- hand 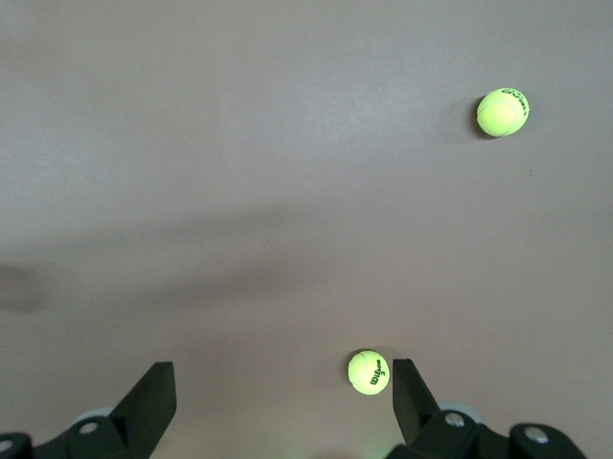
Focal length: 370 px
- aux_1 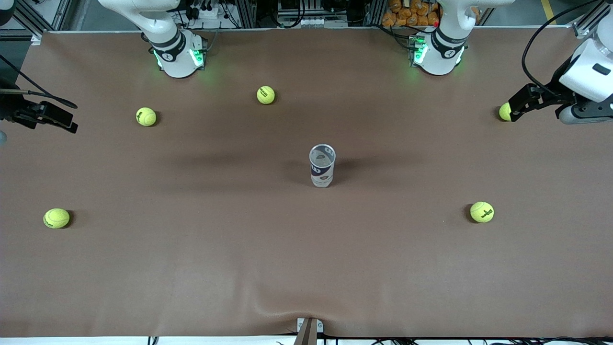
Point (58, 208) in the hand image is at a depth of 587 millimetres.
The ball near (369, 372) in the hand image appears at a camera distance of 588 millimetres.
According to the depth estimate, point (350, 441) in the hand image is 677 millimetres from the camera.
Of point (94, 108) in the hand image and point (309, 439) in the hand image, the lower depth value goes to point (94, 108) in the hand image.
